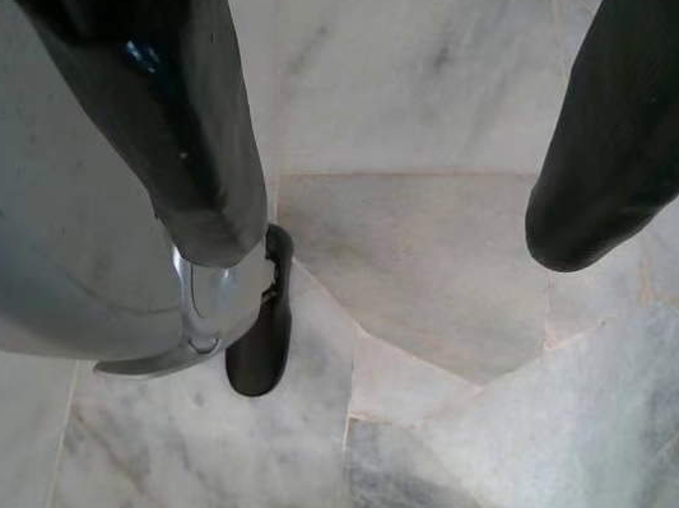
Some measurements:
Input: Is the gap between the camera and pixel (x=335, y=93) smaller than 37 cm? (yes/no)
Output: No.
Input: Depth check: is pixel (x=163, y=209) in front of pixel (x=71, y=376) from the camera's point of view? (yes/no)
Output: Yes.
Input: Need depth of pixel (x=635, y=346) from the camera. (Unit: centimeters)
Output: Roughly 58.0 cm.
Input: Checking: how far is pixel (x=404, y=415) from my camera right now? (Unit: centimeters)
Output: It's about 57.3 cm away.
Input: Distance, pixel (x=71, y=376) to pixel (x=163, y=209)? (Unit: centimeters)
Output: Around 60.3 cm, point to point.
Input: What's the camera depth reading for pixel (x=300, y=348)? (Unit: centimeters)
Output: Roughly 58.4 cm.
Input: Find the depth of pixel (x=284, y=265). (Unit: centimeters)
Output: Pixel (x=284, y=265) sits about 55.9 cm away.
